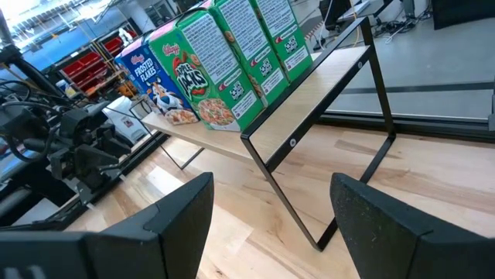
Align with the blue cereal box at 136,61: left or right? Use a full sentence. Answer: Horizontally, the blue cereal box at 136,61 is offset from the gripper to the left.
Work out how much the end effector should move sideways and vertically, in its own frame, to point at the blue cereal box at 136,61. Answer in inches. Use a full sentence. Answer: To center the blue cereal box at 136,61 on the tool axis, the gripper moves 6.5in to the left and 1.5in up.
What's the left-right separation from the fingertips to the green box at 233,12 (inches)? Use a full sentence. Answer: The off-center distance of the green box at 233,12 from the gripper centerline is 1.1in to the left.
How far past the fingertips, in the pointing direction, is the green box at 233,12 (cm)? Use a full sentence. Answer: The approach depth from the fingertips to the green box at 233,12 is about 17.7cm.
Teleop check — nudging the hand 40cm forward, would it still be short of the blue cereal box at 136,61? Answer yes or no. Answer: No.
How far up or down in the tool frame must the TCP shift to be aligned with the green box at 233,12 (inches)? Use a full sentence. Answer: In gripper coordinates, the vertical correction needed to align with the green box at 233,12 is 3.5in up.
